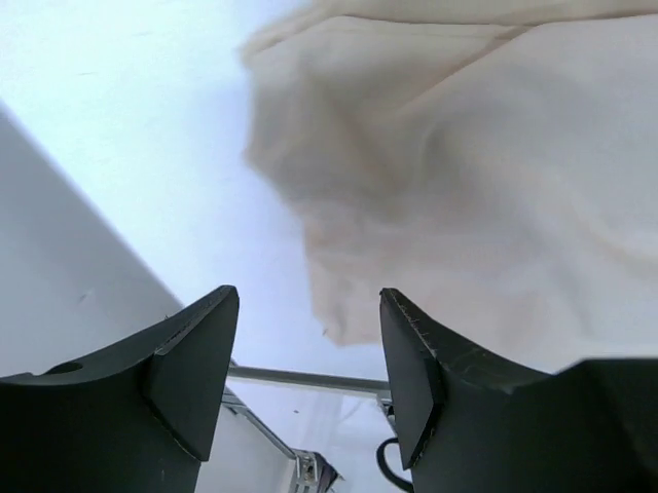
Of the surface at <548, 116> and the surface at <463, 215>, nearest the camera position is the surface at <548, 116>.
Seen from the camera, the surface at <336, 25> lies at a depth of 152 millimeters.
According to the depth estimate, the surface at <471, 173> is 185 millimeters from the camera.
